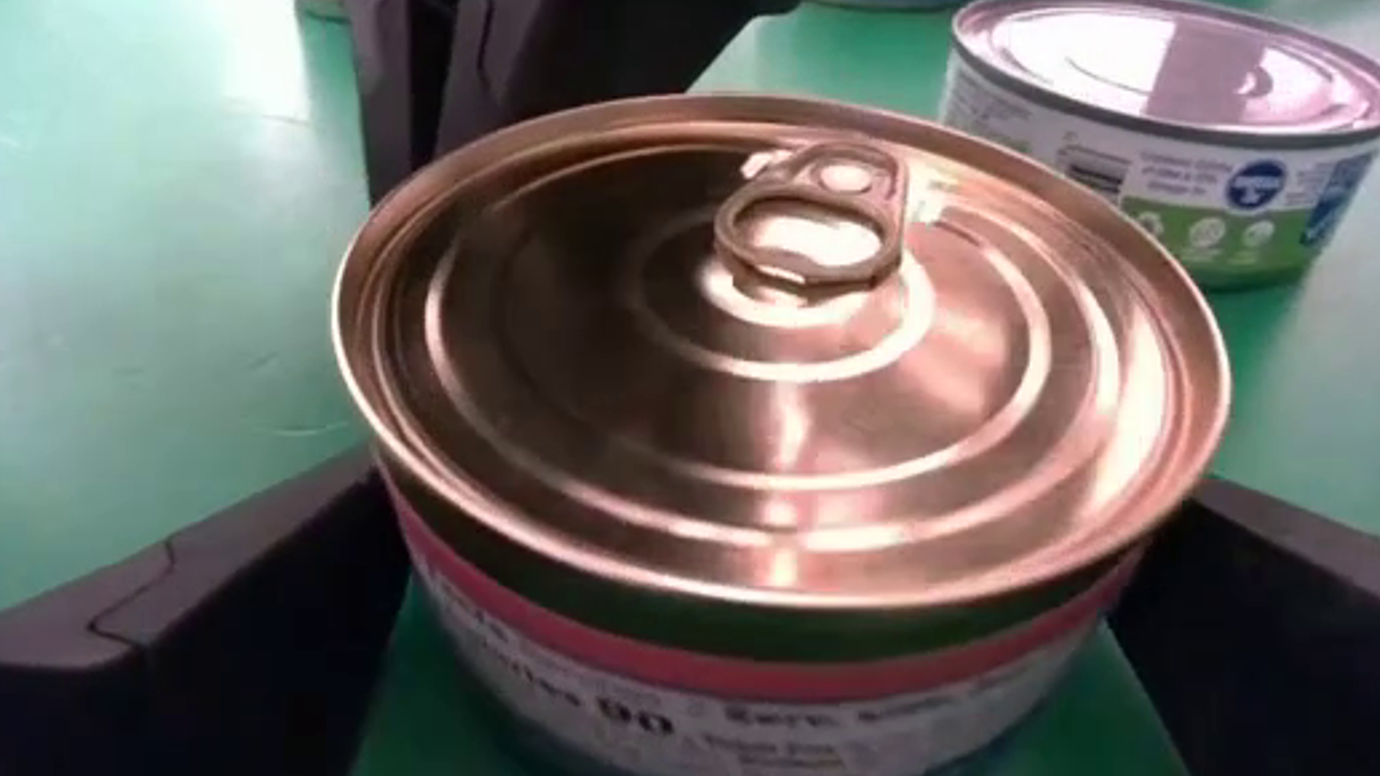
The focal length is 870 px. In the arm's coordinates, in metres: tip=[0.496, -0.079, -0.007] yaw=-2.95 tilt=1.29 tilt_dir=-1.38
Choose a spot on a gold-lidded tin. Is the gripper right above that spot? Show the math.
Gold-lidded tin: pixel (782, 359)
Where the gripper would land: (755, 477)
Gap right in the image: about 0.000 m
Gap up in the image: about -0.012 m (measured in the arm's xy plane; from this camera angle, the point appears above the landing spot)
Image right, in the arm's axes = (cos(yaw), sin(yaw)) = (cos(-2.95), sin(-2.95)) = (-0.982, -0.190)
Image up, in the arm's axes = (-sin(yaw), cos(yaw)) = (0.190, -0.982)
Move = gap right * image right + gap up * image up = 0.000 * (-0.982, -0.190) + (-0.012) * (0.190, -0.982) = (-0.002, 0.012) m
Goal = tip + move = (0.496, -0.079) + (-0.002, 0.012) = (0.494, -0.067) m
Length of the move = sqrt((-0.002)^2 + 0.012^2) = 0.012 m
Lined up (within 0.02 m)? 0.012 < 0.02, so yes
